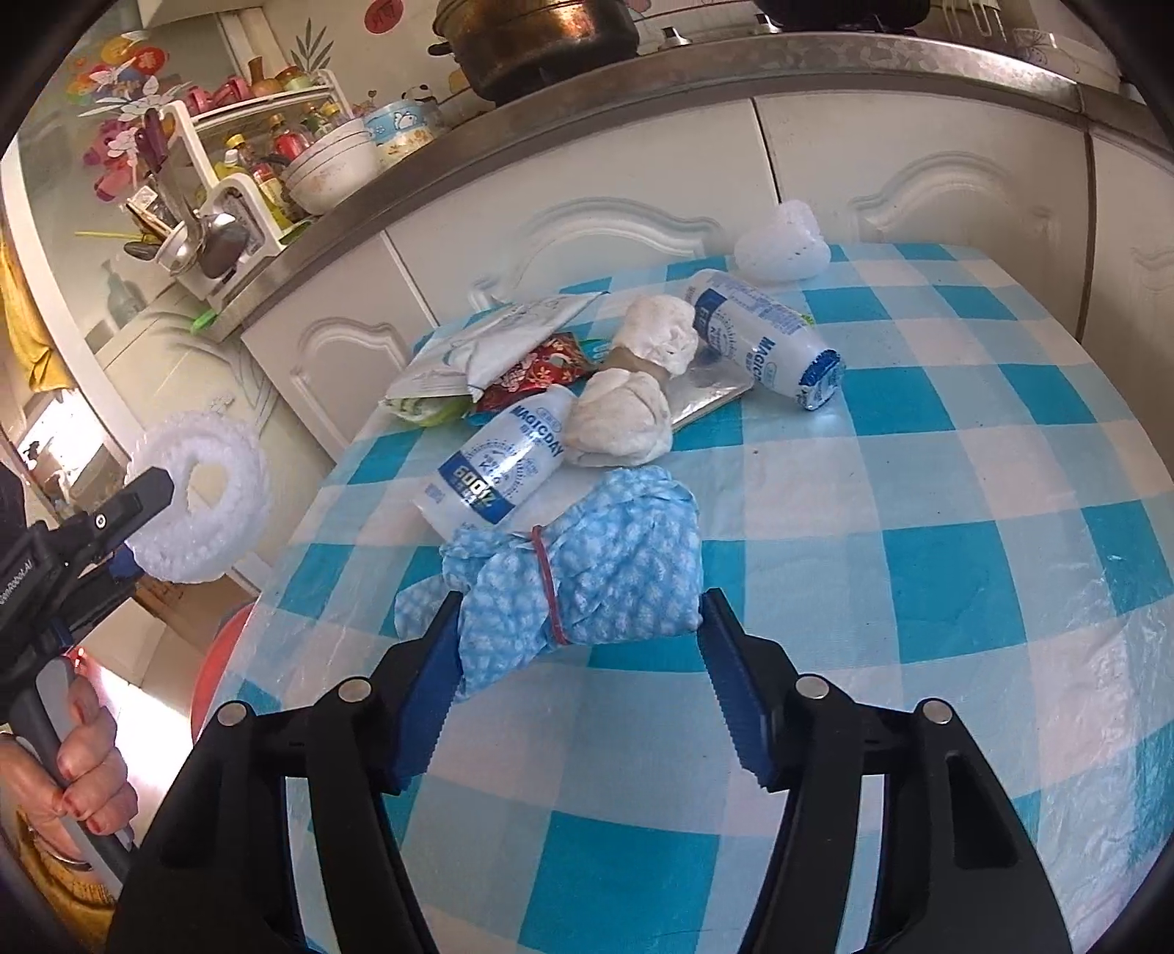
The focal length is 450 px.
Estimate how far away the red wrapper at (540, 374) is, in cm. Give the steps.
Physical span: about 7.5 cm
Endpoints: (480, 414), (580, 349)
Span in pixels = sqrt((580 - 480)^2 + (414 - 349)^2) = 119 px
Depth = focal length * physical span / span in pixels = 450 * 7.5 / 119 = 28.4 cm
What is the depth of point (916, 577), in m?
0.133
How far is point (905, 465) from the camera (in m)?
0.167
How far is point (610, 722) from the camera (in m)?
0.141
